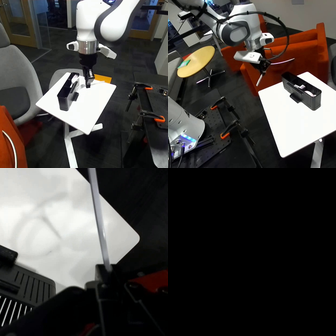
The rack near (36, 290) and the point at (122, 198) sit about 85.1 centimetres from each other.
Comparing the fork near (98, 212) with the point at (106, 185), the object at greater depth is the point at (106, 185).
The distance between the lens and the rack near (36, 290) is 31.3 centimetres.
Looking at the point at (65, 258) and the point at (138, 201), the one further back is the point at (138, 201).
